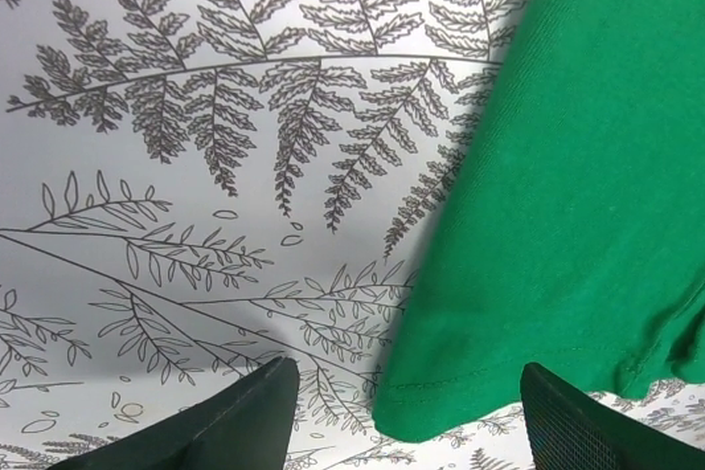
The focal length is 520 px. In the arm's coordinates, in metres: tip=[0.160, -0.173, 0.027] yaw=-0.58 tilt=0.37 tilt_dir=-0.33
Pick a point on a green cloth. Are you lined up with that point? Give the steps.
Green cloth: at (640, 229)
Spot straight below the gripper: (391, 341)
Offset right in the picture ≈ 0.078 m
Offset up in the picture ≈ 0.025 m
Picture right, in the arm's axes = (cos(yaw), sin(yaw)) = (cos(-0.58), sin(-0.58)) = (0.836, -0.548)
Picture up, in the arm's axes = (-sin(yaw), cos(yaw)) = (0.548, 0.836)
Move = offset right * picture right + offset up * picture up = 0.078 * (0.836, -0.548) + 0.025 * (0.548, 0.836) = (0.079, -0.022) m
Target = tip + move = (0.160, -0.173) + (0.079, -0.022) = (0.239, -0.195) m
Length of the move = sqrt(0.079^2 + (-0.022)^2) = 0.082 m
Lined up (within 0.02 m)? 0.082 >= 0.02, so no
